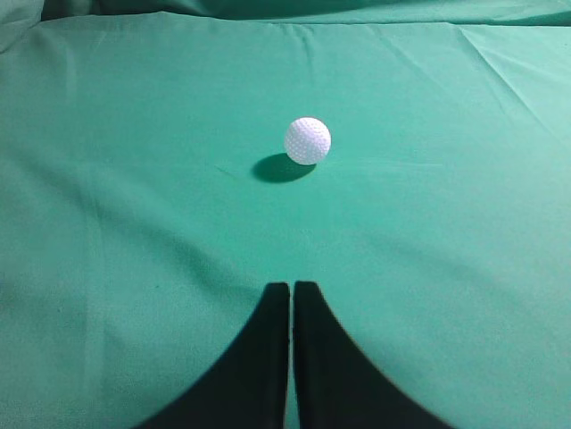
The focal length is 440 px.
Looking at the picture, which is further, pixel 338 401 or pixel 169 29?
pixel 169 29

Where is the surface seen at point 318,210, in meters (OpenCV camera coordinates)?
(0.023, 0.007, 0.306)

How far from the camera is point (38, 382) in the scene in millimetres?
212

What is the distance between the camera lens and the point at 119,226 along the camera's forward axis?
283 mm

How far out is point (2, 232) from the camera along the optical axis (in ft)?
0.895

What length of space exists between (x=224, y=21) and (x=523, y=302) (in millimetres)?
440

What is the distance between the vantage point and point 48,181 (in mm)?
306

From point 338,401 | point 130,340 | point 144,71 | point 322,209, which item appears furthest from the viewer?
point 144,71

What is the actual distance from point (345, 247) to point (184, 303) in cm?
10.7

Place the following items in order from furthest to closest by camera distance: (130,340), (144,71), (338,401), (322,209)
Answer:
(144,71), (322,209), (130,340), (338,401)

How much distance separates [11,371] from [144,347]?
0.204ft

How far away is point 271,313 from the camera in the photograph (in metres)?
0.097

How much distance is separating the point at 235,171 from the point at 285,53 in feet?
0.664

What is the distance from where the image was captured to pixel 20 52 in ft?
1.445

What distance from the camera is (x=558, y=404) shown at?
0.224 meters

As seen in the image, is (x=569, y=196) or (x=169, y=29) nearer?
(x=569, y=196)

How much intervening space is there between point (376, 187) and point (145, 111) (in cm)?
20.7

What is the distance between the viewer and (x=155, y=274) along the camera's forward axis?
0.258 m

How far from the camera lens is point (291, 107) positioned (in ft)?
1.322

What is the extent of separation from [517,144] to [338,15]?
0.949 feet

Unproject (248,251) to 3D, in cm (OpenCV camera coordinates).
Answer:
(-2.3, 3.2, 27.4)

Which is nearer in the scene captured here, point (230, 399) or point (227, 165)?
point (230, 399)

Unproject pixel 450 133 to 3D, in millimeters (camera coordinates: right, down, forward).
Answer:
(143, -58, 383)
